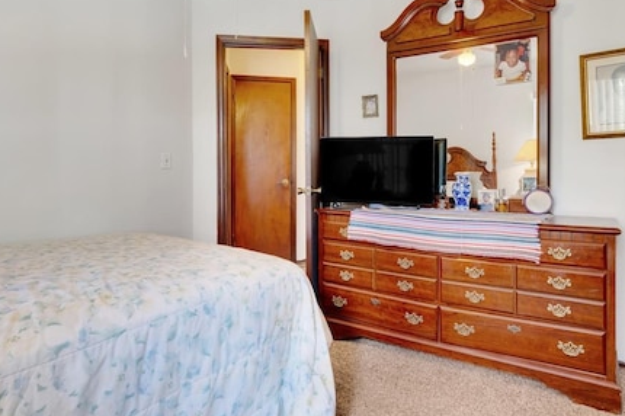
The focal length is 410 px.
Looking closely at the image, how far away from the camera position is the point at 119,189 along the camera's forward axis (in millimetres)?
2820

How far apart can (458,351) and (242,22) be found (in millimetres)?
2744

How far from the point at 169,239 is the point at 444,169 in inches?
67.8

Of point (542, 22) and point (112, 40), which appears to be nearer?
point (542, 22)

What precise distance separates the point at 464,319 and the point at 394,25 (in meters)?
1.97

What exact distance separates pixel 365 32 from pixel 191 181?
177 cm

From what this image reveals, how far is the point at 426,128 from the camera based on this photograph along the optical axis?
2744mm

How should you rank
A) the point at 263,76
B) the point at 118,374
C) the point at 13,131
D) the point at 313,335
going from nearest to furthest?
1. the point at 118,374
2. the point at 313,335
3. the point at 13,131
4. the point at 263,76

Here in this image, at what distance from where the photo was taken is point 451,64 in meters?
2.60

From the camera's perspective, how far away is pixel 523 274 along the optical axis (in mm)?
1979

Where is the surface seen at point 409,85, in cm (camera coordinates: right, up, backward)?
(69, 87, -280)

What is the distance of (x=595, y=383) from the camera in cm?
182

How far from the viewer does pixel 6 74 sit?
7.49 feet

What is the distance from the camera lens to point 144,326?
1194mm

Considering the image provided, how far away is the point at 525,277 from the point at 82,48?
112 inches

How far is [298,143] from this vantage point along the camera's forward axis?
4.44 meters

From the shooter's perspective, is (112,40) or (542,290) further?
(112,40)

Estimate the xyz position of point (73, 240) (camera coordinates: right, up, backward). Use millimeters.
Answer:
(-1204, -154, -2216)

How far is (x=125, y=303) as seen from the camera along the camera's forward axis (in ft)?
3.98

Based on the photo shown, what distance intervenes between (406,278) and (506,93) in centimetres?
128

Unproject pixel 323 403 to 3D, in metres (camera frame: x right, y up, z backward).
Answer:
(0.05, -0.67, -1.50)

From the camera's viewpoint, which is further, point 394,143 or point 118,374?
point 394,143

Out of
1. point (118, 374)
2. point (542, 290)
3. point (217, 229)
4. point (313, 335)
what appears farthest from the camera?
point (217, 229)
